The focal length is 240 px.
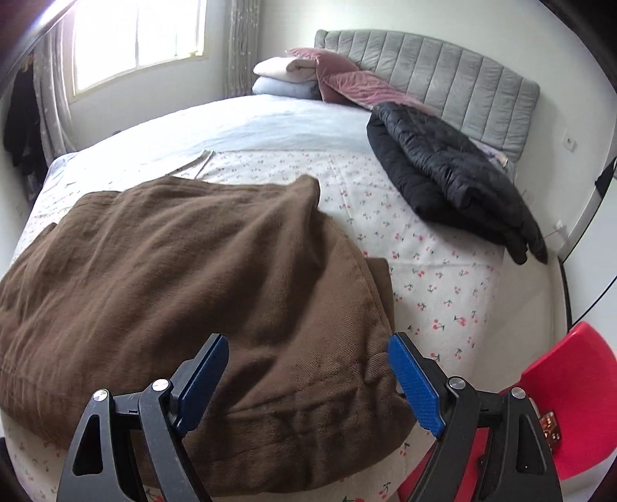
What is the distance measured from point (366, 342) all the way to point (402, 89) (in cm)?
167.3

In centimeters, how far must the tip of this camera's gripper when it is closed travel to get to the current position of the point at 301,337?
4.7

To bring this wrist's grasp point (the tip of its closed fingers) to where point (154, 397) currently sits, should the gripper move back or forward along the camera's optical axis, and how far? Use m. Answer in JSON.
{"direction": "back", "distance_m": 0.073}

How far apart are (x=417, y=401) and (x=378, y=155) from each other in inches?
23.36

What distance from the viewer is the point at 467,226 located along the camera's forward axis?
0.351m

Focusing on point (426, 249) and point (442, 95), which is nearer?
point (426, 249)

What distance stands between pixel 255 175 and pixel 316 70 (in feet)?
4.054

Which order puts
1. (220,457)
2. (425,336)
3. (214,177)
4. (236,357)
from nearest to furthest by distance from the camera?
(220,457)
(236,357)
(425,336)
(214,177)

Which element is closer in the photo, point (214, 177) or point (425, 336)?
point (425, 336)

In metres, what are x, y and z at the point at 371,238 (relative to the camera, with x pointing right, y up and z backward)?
(0.087, 0.043, -0.335)

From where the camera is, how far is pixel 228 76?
68.18 inches

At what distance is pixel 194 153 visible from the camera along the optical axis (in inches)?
21.07

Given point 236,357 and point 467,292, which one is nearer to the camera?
point 236,357

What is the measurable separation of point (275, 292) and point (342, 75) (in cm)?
152.6

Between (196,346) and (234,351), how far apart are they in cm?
2.8

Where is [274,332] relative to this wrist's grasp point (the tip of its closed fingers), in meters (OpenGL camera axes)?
(-0.029, -0.011, -0.044)

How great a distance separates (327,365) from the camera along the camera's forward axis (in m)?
0.153

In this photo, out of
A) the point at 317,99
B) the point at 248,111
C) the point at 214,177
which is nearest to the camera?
the point at 214,177

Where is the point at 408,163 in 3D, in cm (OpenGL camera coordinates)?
(20.8, 22.5, -44.4)

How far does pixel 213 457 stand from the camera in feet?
0.355

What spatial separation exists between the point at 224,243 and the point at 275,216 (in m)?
0.059

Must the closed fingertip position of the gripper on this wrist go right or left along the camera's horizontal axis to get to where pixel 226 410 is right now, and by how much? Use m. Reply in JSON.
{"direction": "left", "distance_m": 0.057}

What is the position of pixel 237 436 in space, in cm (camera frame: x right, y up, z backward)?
(-4.8, -10.9, -12.0)

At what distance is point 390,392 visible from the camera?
14.1cm

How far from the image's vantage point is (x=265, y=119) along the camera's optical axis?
0.792 meters

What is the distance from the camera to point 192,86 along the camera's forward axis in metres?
1.620

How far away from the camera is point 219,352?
0.098 m
